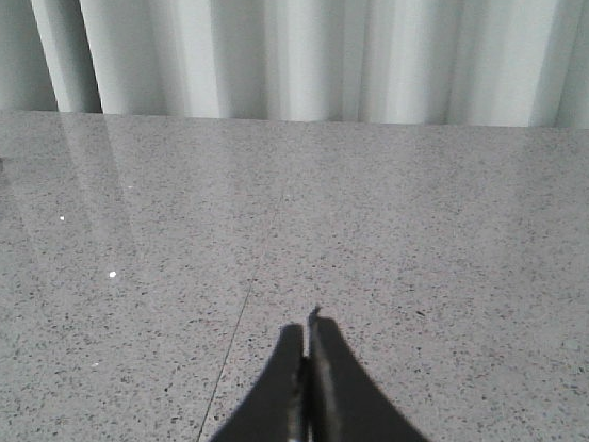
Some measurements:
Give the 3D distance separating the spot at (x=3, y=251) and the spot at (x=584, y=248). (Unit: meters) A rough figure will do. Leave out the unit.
0.47

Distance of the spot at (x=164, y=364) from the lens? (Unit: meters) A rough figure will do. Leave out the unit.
0.33

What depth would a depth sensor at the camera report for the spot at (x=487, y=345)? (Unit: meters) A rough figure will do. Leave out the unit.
0.33

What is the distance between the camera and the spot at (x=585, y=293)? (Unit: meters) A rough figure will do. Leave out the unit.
0.37

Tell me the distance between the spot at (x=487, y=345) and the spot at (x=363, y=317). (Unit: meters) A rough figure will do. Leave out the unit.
0.08

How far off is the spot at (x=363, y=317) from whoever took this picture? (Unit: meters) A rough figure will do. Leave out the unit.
0.35

